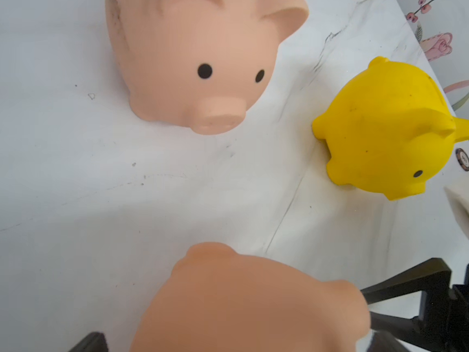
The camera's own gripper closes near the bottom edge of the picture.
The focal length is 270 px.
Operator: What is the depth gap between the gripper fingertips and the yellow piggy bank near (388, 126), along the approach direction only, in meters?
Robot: 0.16m
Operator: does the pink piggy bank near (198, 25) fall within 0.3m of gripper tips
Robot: Yes
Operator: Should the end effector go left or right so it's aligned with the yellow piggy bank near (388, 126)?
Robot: Right
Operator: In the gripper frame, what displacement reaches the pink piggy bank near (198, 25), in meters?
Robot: Left: 0.02m, up: 0.10m, forward: 0.09m
